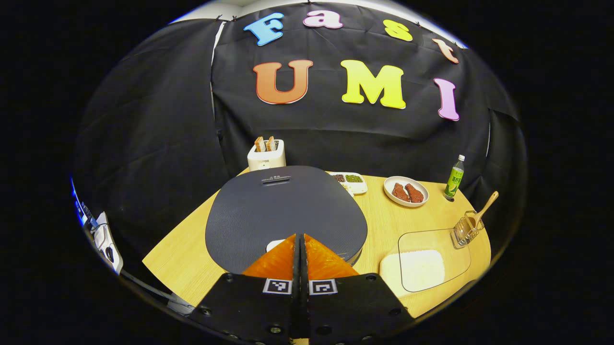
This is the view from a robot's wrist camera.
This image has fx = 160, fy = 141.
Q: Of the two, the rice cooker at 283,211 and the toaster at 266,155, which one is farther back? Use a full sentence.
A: In terms of distance to the camera, between the rice cooker at 283,211 and the toaster at 266,155 the larger belongs to the toaster.
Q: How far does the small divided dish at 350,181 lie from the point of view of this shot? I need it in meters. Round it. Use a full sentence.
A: The small divided dish at 350,181 has a depth from the camera of 0.59 meters.
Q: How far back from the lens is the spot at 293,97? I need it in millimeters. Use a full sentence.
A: The spot at 293,97 has a depth from the camera of 649 millimeters.
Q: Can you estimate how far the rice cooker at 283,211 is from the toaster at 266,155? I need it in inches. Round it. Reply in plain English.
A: Straight-line distance, the toaster at 266,155 to the rice cooker at 283,211: 12 inches.
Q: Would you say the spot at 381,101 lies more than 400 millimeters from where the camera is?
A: Yes.
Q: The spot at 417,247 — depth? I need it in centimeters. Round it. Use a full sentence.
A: Seen from the camera, the spot at 417,247 lies at a depth of 26 centimeters.
